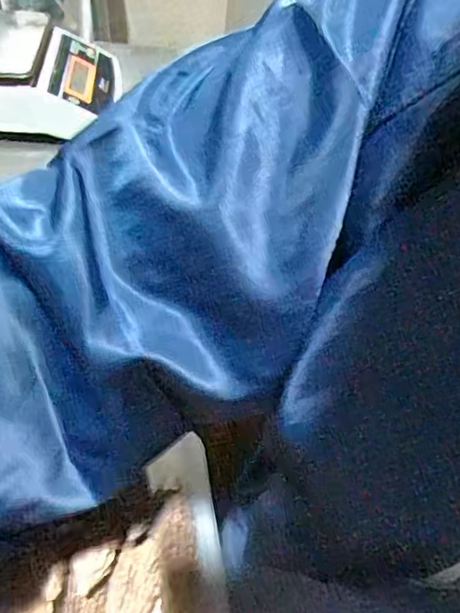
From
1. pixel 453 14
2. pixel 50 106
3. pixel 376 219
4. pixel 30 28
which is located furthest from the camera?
pixel 30 28

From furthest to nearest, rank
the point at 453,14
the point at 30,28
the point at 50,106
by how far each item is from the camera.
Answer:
the point at 30,28 > the point at 50,106 > the point at 453,14

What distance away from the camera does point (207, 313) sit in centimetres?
19.7

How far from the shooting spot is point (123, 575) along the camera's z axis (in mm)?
308

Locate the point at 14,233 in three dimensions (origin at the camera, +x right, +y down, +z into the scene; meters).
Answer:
(-0.076, -0.026, 0.187)

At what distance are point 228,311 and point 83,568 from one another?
0.188 meters

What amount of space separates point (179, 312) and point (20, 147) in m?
0.547

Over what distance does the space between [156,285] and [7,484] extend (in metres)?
0.105

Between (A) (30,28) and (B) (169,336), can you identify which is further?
(A) (30,28)

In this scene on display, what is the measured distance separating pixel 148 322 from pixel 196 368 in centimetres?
2.6

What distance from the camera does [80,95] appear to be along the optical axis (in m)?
0.657

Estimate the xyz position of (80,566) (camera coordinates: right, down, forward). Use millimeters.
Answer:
(-83, 143, 290)

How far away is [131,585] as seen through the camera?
1.003 ft

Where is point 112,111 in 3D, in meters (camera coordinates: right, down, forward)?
(-0.041, -0.068, 0.189)

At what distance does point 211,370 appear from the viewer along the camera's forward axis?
0.674 ft

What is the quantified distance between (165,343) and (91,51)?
658 millimetres

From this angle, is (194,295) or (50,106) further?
(50,106)

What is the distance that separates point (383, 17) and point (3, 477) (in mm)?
211

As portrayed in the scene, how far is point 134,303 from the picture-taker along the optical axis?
0.194m

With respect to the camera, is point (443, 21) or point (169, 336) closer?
point (443, 21)

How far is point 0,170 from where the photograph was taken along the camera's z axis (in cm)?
68.6

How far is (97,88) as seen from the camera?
691mm

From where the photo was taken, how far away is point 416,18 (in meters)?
0.156
